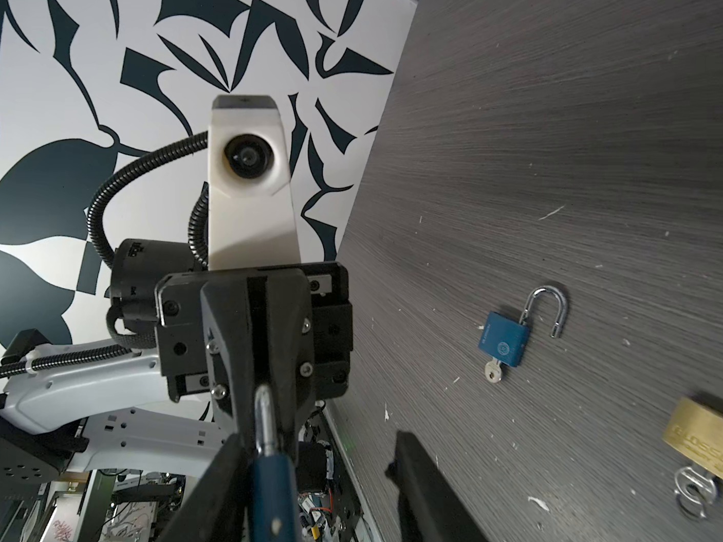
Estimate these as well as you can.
Give the lateral move that would center the gripper on the steel shackle located at <263, 416>. Tell me briefly. -> Looks like 1.6 centimetres to the left.
please estimate depth for the key located at <492, 372>
Tell me briefly. -> About 30.9 centimetres from the camera.
How far should the hand move laterally to line up with the key located at <492, 372>? Tell me briefly. -> 15.4 centimetres to the right, approximately.
The steel shackle located at <263, 416>: how far above or below the gripper axis, as the wrist camera sees it? Tell me briefly. -> 0.2 centimetres up in the tool frame.
Does the TCP fall short of the steel shackle located at <263, 416> after 2 centimetres along its heading? -> No
